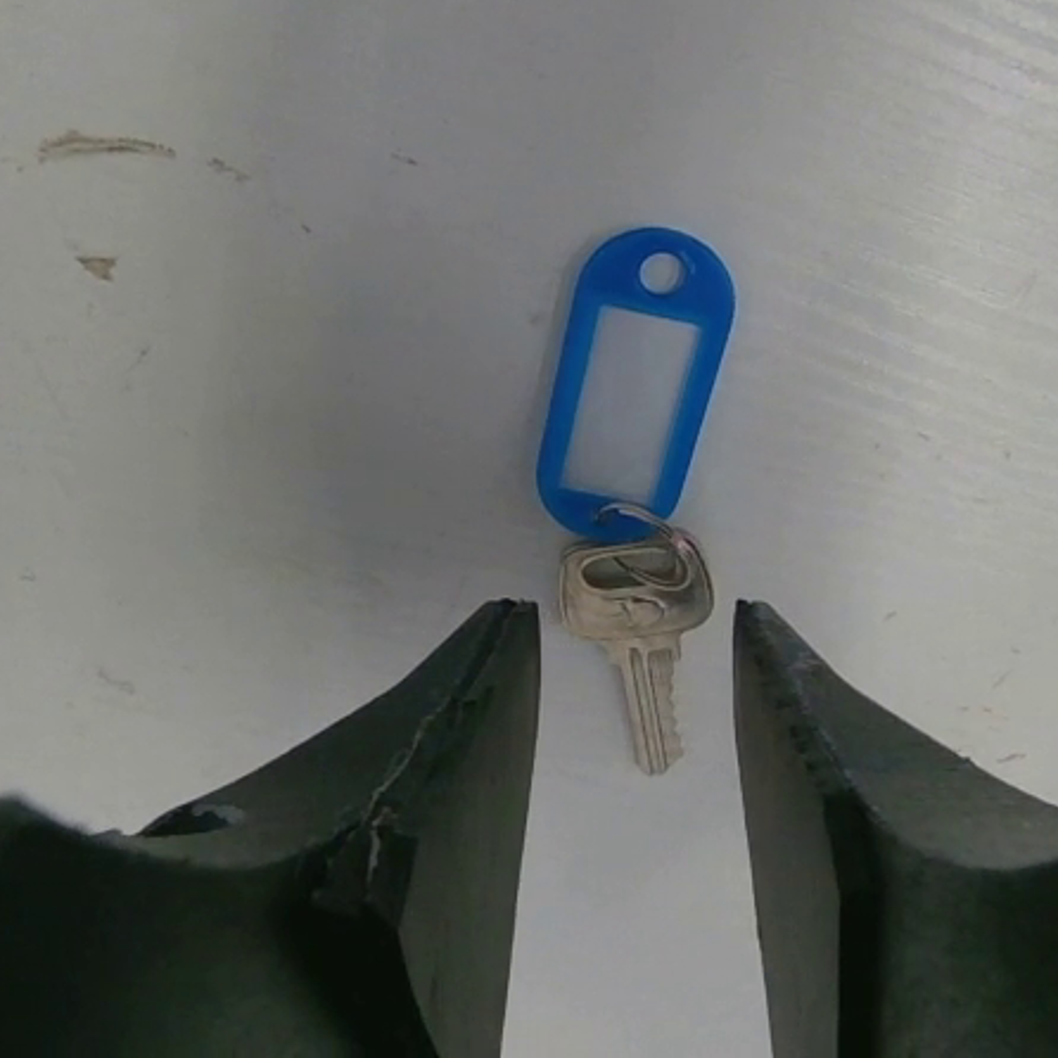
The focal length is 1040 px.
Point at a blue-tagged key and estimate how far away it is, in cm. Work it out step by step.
Location: (655, 292)
Endpoints: (557, 366), (707, 403)
Apparent span = √((707 - 557)² + (403 - 366)²) = 154 px
Actual span ≈ 2.2 cm
Distance = focal length × actual span / apparent span = 1040 × 2.2 / 154 = 14.9 cm
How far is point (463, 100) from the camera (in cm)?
12.7
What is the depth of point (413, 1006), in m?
0.07
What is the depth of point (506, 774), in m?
0.12
